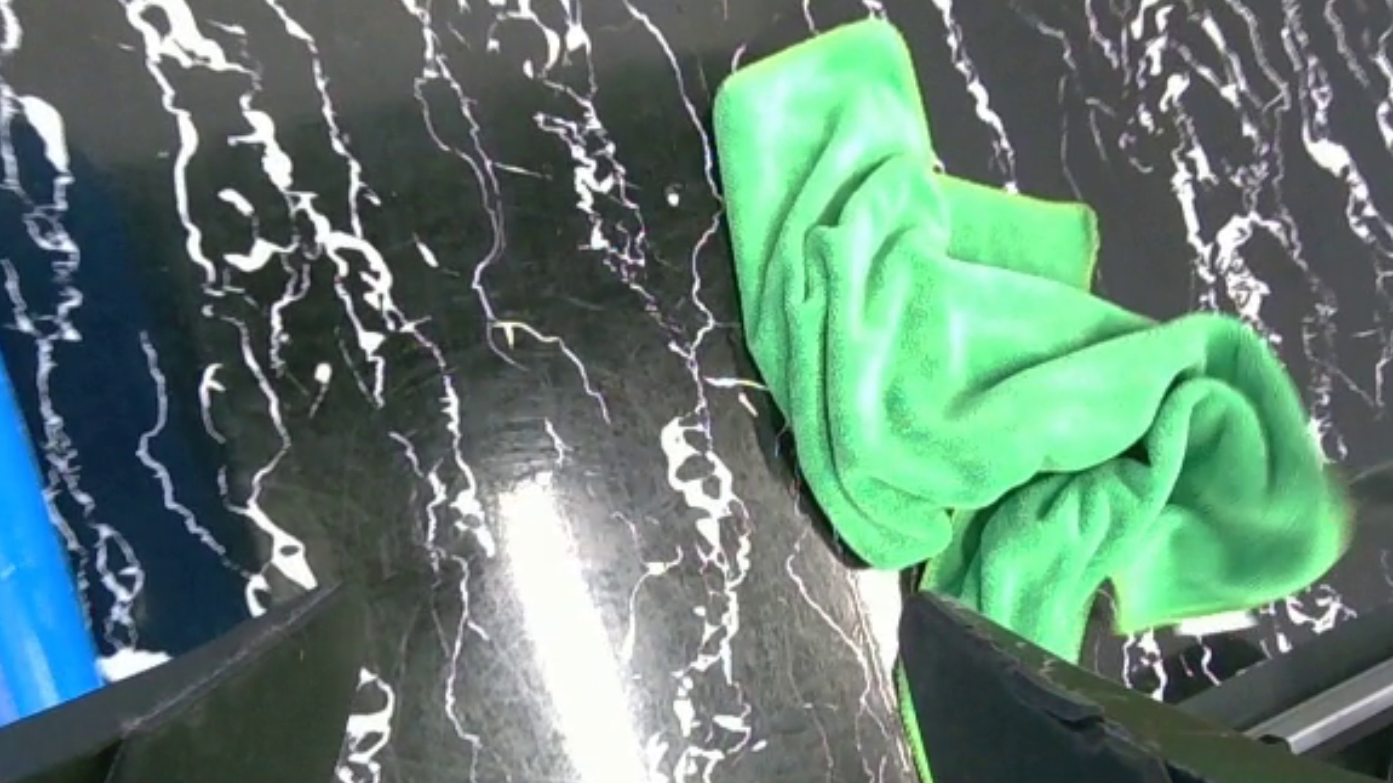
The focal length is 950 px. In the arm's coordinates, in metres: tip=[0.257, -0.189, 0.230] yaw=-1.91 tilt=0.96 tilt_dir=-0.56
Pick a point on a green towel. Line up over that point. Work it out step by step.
Green towel: pixel (1040, 442)
Where the gripper would land: (467, 575)
Error right in the image ≈ 0.214 m
Error up in the image ≈ 0.053 m
Image right, in the arm's axes = (cos(yaw), sin(yaw)) = (cos(-1.91), sin(-1.91)) = (-0.333, -0.943)
Image up, in the arm's axes = (-sin(yaw), cos(yaw)) = (0.943, -0.333)
Move = error right * image right + error up * image up = 0.214 * (-0.333, -0.943) + 0.053 * (0.943, -0.333) = (-0.021, -0.219) m
New position = tip + move = (0.257, -0.189) + (-0.021, -0.219) = (0.236, -0.408) m
Distance to move = sqrt((-0.021)^2 + (-0.219)^2) = 0.220 m
Lined up before moving (within 0.02 m)? 0.220 >= 0.02, so no
